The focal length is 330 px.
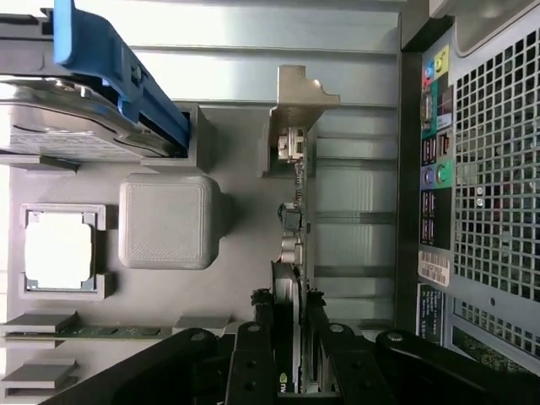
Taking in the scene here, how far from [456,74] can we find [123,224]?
0.629ft

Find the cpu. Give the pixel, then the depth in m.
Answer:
[56, 249], 0.217 m

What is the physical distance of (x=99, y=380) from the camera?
78mm

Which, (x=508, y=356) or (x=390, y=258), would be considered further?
(x=390, y=258)

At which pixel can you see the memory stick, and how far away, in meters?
(85, 331), 0.218 meters

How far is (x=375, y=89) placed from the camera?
0.786 ft

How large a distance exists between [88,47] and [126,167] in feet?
0.521

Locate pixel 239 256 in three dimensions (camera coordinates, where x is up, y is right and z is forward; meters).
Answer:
(-0.036, -0.021, 0.235)

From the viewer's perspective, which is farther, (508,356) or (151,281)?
(151,281)

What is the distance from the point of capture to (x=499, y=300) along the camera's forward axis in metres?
0.150

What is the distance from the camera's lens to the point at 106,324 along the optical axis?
0.233m

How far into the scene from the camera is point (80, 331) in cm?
21.6

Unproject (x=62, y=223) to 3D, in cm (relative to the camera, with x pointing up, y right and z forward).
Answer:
(-1.1, -13.7, 21.8)

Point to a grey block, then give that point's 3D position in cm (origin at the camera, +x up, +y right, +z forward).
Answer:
(164, 221), at (-0.4, -3.0, 9.6)

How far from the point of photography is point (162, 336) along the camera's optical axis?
0.216m

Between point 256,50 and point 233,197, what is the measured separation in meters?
0.109

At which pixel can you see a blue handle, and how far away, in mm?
[118, 72], 95 mm

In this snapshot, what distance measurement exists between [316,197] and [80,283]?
17.2cm

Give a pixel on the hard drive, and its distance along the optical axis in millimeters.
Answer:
(58,126), 124 millimeters

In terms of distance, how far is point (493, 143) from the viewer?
0.156 meters

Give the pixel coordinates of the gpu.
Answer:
(294, 219)

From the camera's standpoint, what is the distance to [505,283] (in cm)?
14.6

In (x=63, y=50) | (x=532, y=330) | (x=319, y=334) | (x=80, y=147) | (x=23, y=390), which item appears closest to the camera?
(x=63, y=50)
